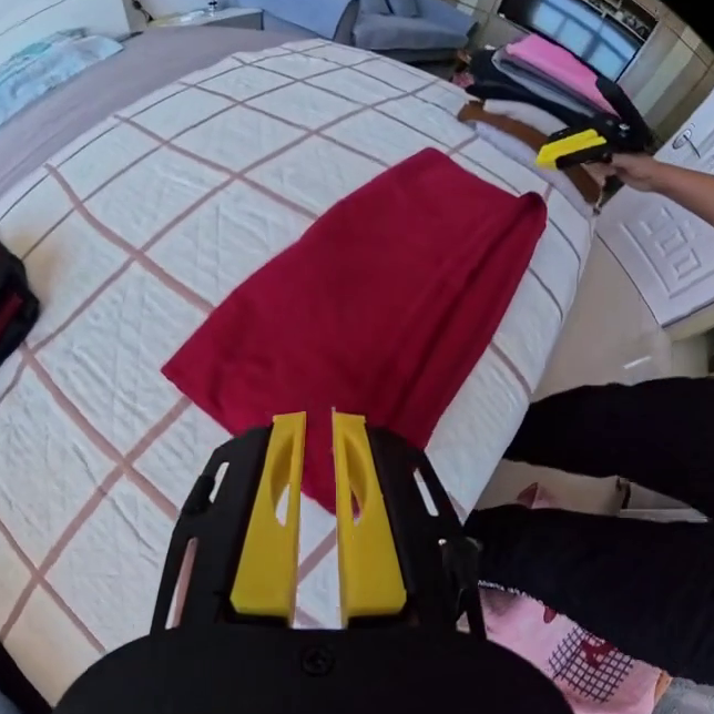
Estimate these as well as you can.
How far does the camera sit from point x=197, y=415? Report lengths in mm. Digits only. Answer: 263
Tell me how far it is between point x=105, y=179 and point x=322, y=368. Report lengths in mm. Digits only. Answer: 479
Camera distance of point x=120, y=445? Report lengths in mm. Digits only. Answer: 233
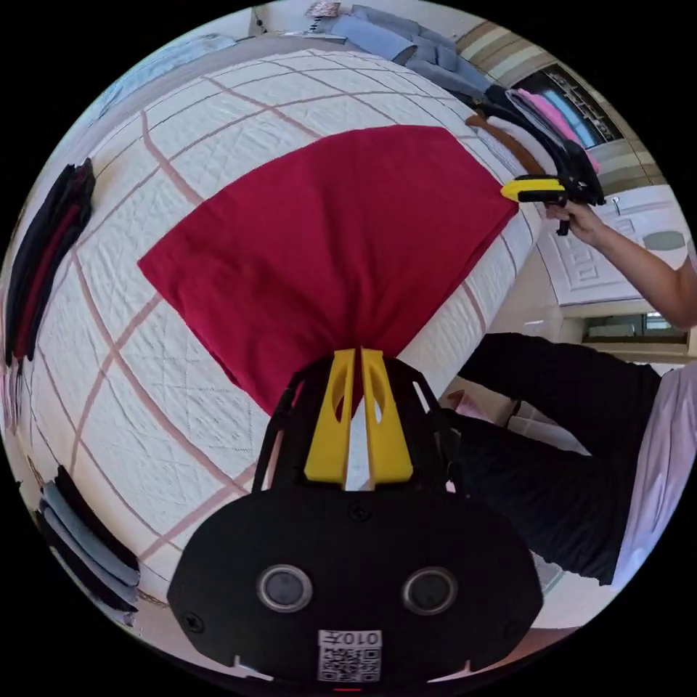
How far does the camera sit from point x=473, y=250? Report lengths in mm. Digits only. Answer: 221
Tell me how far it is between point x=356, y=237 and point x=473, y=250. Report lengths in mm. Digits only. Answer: 166
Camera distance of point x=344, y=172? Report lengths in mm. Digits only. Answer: 169
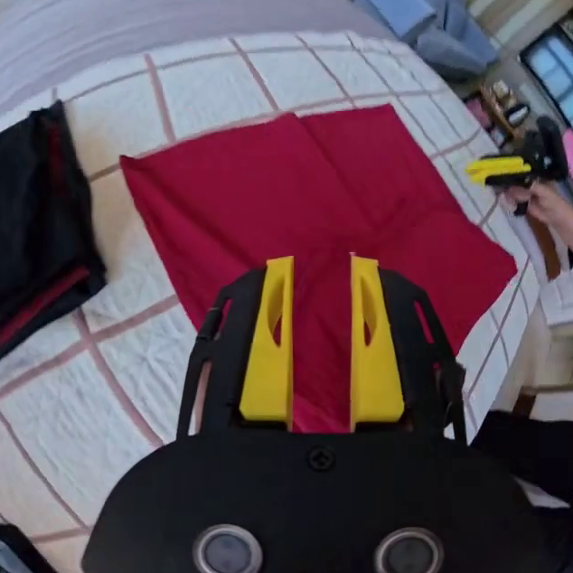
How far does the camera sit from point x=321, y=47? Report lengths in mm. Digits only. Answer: 431
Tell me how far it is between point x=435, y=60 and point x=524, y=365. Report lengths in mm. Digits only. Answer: 2437
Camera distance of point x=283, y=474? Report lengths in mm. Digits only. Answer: 47
